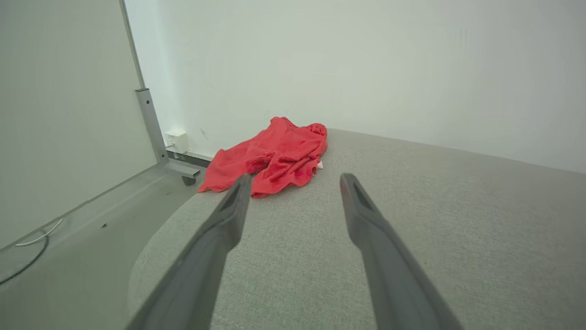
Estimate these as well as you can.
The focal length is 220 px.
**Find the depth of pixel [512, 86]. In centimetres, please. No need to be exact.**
52 centimetres.

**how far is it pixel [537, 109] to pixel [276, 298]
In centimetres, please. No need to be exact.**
76 centimetres.

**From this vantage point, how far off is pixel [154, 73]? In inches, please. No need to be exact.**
32 inches.

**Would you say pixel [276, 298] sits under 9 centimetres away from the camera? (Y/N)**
N.

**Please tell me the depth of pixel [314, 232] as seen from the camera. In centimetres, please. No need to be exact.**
26 centimetres.

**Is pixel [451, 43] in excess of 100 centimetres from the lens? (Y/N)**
N.

